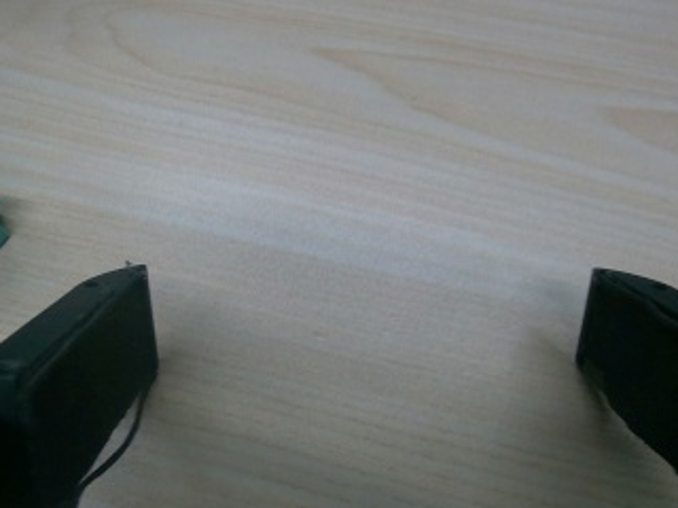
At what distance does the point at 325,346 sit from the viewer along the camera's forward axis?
10.0 centimetres

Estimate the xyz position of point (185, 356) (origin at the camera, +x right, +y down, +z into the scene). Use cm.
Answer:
(-3.3, 2.2, 9.8)

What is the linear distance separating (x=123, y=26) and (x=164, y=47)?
1.8 cm

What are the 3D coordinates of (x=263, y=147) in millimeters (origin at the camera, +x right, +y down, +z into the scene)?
(-21, -29, 124)

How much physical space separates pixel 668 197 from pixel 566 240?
0.107ft

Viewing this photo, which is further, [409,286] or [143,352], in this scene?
[409,286]

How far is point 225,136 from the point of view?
0.126 m

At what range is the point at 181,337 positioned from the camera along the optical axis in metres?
0.099

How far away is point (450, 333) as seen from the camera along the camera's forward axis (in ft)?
0.337

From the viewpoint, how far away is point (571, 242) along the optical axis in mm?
115

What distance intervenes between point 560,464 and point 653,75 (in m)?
0.121

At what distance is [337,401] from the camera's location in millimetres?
95

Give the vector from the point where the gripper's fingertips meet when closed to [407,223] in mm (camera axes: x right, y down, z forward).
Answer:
(12, -16, 3)

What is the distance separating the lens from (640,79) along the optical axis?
14.2 cm

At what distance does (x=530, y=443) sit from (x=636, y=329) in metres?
0.033

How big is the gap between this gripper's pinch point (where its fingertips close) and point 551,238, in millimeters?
49

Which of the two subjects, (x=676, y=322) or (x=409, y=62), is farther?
(x=409, y=62)

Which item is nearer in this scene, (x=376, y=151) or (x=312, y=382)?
(x=312, y=382)

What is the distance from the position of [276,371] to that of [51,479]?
0.155 feet

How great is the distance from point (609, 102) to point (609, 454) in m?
0.099

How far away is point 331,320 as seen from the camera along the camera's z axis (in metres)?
0.103

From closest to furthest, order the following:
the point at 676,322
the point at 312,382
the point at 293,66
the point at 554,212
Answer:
1. the point at 676,322
2. the point at 312,382
3. the point at 554,212
4. the point at 293,66

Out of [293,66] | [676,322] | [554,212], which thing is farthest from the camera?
[293,66]

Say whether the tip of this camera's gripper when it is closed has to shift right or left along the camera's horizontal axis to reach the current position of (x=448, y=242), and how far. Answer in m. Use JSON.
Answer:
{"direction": "right", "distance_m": 0.021}

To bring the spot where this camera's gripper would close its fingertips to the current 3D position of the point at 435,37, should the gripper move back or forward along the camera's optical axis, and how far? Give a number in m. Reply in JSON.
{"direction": "forward", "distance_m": 0.035}

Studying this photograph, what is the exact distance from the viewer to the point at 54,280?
104 millimetres

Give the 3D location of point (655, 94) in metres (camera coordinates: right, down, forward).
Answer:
(0.094, -0.048, 0.139)
